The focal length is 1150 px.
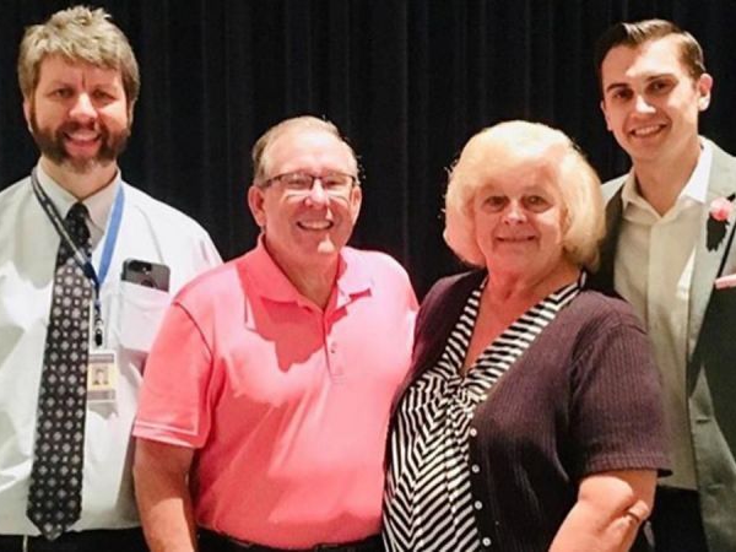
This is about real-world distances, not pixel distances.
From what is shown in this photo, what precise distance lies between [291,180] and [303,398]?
40 centimetres

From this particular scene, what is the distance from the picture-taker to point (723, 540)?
1.99 metres

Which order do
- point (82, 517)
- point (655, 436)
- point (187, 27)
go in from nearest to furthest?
1. point (655, 436)
2. point (82, 517)
3. point (187, 27)

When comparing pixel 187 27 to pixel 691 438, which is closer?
pixel 691 438

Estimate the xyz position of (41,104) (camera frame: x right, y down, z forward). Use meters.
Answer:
(-0.63, -0.33, 2.22)

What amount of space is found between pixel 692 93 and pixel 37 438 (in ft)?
4.50

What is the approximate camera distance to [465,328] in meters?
2.05

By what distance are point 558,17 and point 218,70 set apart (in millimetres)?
1362

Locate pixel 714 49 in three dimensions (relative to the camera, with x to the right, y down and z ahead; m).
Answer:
(1.37, -0.89, 4.51)

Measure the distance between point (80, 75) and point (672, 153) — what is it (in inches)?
44.3

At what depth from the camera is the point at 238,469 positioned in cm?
203

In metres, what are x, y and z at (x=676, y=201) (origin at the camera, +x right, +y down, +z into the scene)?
(0.57, -0.14, 2.09)

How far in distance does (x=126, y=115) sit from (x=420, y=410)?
2.77 feet

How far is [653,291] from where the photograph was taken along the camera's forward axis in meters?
2.07

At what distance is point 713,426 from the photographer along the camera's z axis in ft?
6.50

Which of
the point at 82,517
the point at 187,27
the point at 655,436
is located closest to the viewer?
the point at 655,436

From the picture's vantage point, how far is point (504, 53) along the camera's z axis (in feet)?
14.9

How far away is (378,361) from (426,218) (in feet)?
8.00

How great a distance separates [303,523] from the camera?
2014 millimetres

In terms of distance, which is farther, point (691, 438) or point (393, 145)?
point (393, 145)

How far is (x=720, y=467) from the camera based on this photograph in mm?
1982

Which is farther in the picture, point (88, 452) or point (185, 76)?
point (185, 76)

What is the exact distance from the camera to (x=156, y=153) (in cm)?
445
